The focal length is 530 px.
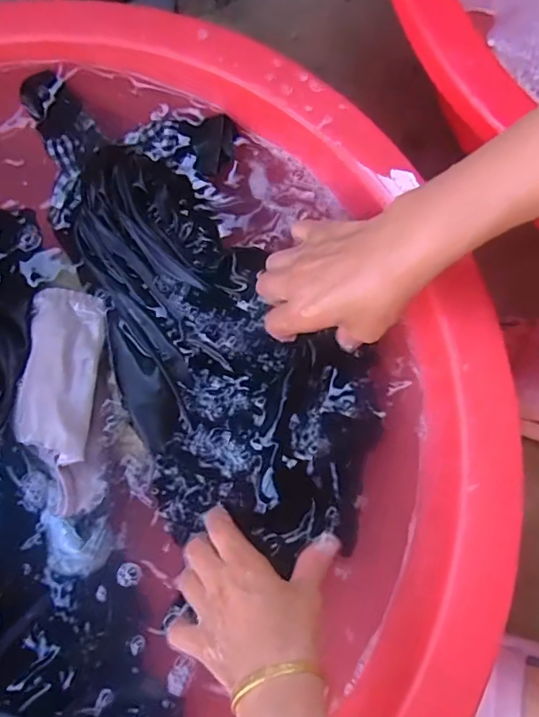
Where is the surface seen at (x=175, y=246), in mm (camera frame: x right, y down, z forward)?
(-74, -88, 417)

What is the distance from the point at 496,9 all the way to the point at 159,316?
0.395 metres

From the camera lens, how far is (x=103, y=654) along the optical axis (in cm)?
37.6

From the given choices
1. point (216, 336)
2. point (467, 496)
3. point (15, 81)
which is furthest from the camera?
point (15, 81)

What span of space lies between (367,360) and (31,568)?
29.1cm

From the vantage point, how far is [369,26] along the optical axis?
0.606 m

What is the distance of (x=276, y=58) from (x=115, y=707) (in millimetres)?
487

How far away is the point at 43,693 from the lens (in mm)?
368

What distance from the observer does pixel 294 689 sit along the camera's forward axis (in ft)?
0.954

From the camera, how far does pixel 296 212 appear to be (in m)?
0.423

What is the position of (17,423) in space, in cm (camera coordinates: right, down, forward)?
(-19.2, 4.9, 40.4)

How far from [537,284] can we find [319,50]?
0.370 m

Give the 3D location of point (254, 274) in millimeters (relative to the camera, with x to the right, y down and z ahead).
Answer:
(-12, -65, 414)

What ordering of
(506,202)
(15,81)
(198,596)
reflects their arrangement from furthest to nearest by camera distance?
(15,81), (198,596), (506,202)

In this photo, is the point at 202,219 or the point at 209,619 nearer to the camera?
the point at 209,619

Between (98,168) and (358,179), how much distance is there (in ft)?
0.677

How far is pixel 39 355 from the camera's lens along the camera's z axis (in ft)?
1.307

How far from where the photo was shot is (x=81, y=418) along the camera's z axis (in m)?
0.384

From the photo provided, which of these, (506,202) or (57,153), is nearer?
(506,202)

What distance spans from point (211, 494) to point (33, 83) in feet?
1.208

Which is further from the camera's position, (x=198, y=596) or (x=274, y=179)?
(x=274, y=179)

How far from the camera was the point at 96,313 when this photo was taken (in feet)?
1.360

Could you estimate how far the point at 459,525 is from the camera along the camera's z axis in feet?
1.101
